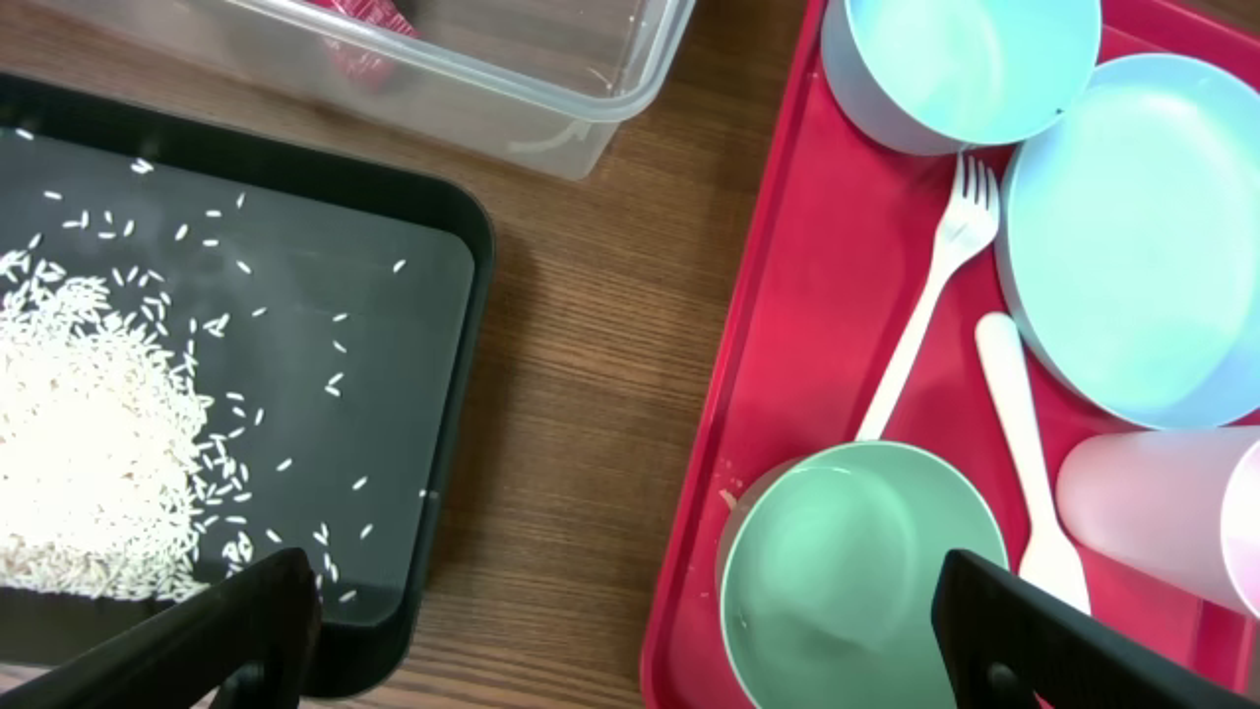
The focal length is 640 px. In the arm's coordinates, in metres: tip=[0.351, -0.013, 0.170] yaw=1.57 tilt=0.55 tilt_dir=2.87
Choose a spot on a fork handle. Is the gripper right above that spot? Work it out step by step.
Fork handle: at (890, 392)
Going straight down, the gripper lands at: (557, 465)
Error right in the image: about 0.150 m
Error up in the image: about 0.033 m
Image right, in the arm's axes = (cos(yaw), sin(yaw)) = (cos(1.57), sin(1.57)) = (0.001, 1.000)
Image up, in the arm's axes = (-sin(yaw), cos(yaw)) = (-1.000, 0.001)
Move = error right * image right + error up * image up = 0.150 * (0.001, 1.000) + 0.033 * (-1.000, 0.001) = (-0.033, 0.150) m
Target = tip + move = (0.351, -0.013) + (-0.033, 0.150) = (0.318, 0.137) m
Distance to move = sqrt((-0.033)^2 + 0.150^2) = 0.154 m
Lined up (within 0.02 m)? 0.154 >= 0.02, so no
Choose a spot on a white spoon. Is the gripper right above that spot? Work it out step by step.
White spoon: at (1052, 570)
Going straight down, the gripper lands at: (557, 465)
Error right in the image: about 0.233 m
Error up in the image: about -0.050 m
Image right, in the arm's axes = (cos(yaw), sin(yaw)) = (cos(1.57), sin(1.57)) = (0.001, 1.000)
Image up, in the arm's axes = (-sin(yaw), cos(yaw)) = (-1.000, 0.001)
Move = error right * image right + error up * image up = 0.233 * (0.001, 1.000) + (-0.050) * (-1.000, 0.001) = (0.050, 0.233) m
Target = tip + move = (0.351, -0.013) + (0.050, 0.233) = (0.401, 0.220) m
Distance to move = sqrt(0.050^2 + 0.233^2) = 0.238 m
Lined up (within 0.02 m)? 0.238 >= 0.02, so no
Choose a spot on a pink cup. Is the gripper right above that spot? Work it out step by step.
Pink cup: at (1156, 485)
Going straight down, the gripper lands at: (557, 465)
Error right in the image: about 0.239 m
Error up in the image: about -0.004 m
Image right, in the arm's axes = (cos(yaw), sin(yaw)) = (cos(1.57), sin(1.57)) = (0.001, 1.000)
Image up, in the arm's axes = (-sin(yaw), cos(yaw)) = (-1.000, 0.001)
Move = error right * image right + error up * image up = 0.239 * (0.001, 1.000) + (-0.004) * (-1.000, 0.001) = (0.004, 0.239) m
Target = tip + move = (0.351, -0.013) + (0.004, 0.239) = (0.355, 0.226) m
Distance to move = sqrt(0.004^2 + 0.239^2) = 0.239 m
Lined up (within 0.02 m)? 0.239 >= 0.02, so no
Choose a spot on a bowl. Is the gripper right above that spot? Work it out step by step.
Bowl: at (959, 71)
Going straight down, the gripper lands at: (557, 465)
Error right in the image: about 0.192 m
Error up in the image: about 0.190 m
Image right, in the arm's axes = (cos(yaw), sin(yaw)) = (cos(1.57), sin(1.57)) = (0.001, 1.000)
Image up, in the arm's axes = (-sin(yaw), cos(yaw)) = (-1.000, 0.001)
Move = error right * image right + error up * image up = 0.192 * (0.001, 1.000) + 0.190 * (-1.000, 0.001) = (-0.190, 0.192) m
Target = tip + move = (0.351, -0.013) + (-0.190, 0.192) = (0.161, 0.179) m
Distance to move = sqrt((-0.190)^2 + 0.192^2) = 0.270 m
Lined up (within 0.02 m)? 0.270 >= 0.02, so no
